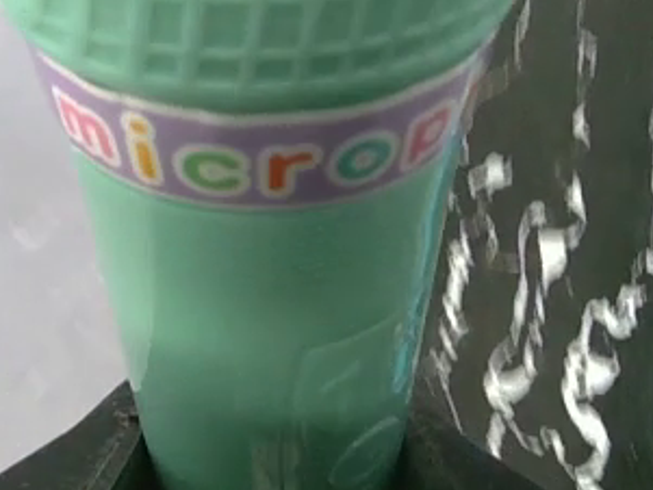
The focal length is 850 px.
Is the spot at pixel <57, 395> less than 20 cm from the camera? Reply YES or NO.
NO

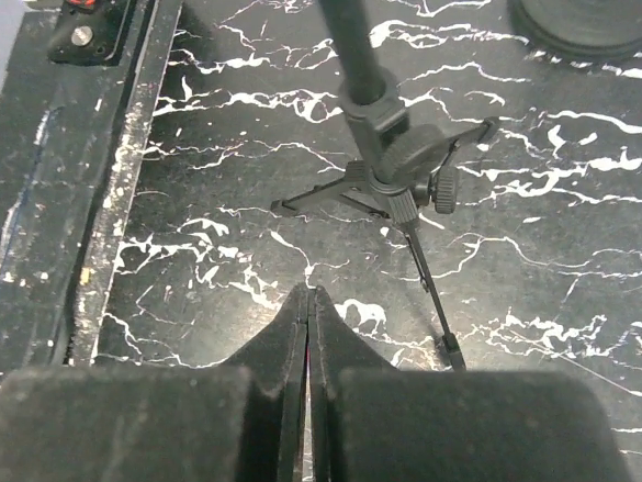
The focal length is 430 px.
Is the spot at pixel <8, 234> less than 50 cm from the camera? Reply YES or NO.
YES

